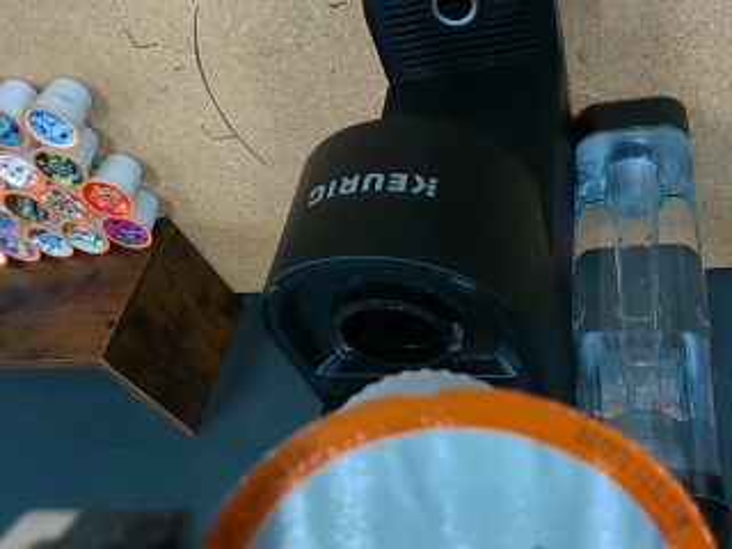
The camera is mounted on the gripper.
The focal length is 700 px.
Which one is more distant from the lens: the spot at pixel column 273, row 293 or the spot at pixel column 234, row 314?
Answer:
the spot at pixel column 234, row 314
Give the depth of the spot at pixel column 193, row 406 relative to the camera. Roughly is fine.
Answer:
744 mm
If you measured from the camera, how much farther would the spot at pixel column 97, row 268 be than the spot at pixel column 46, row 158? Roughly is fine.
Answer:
97 mm
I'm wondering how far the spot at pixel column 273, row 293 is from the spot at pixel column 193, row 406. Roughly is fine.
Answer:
497 mm
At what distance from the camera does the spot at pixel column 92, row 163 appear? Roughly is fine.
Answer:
669 mm
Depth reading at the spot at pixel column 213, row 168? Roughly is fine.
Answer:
654 mm
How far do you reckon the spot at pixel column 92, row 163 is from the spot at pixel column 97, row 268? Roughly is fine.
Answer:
111 mm
